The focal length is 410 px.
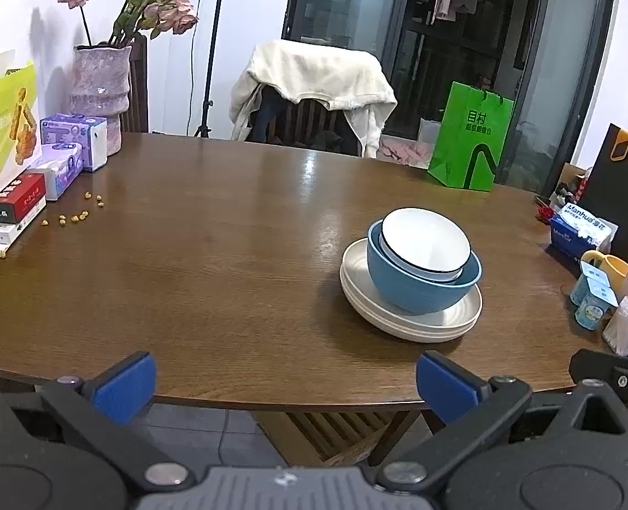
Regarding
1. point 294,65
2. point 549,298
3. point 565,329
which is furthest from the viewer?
point 294,65

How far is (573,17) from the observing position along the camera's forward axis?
2.165 meters

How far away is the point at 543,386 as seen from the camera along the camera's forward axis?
45.9 cm

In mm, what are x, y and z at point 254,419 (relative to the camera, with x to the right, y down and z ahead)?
(-177, 507, 1183)

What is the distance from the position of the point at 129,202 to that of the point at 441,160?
0.807m

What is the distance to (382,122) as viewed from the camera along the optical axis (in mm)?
1839

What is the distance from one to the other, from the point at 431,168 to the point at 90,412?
114.2 centimetres

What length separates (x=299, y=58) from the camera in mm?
1580

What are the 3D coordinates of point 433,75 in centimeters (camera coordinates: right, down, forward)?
(129.9, -192.0, 396.1)

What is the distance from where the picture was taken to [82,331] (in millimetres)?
391

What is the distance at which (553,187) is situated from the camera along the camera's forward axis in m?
2.871

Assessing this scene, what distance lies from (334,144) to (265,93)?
387 mm

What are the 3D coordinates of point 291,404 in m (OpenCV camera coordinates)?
(-0.021, 0.146, 0.381)

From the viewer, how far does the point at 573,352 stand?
1.747 ft

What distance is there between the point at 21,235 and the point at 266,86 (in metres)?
1.298

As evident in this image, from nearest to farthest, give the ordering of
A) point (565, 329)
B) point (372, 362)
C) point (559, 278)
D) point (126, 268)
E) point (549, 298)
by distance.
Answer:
point (372, 362), point (126, 268), point (565, 329), point (549, 298), point (559, 278)

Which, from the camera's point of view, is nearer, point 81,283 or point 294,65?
point 81,283

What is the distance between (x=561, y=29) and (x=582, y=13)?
0.930 feet

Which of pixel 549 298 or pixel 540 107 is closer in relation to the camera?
pixel 549 298

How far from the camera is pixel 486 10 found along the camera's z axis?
355.9cm

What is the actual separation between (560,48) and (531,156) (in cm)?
91.0

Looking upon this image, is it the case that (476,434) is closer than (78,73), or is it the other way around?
(476,434)

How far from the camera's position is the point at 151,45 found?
1495 mm
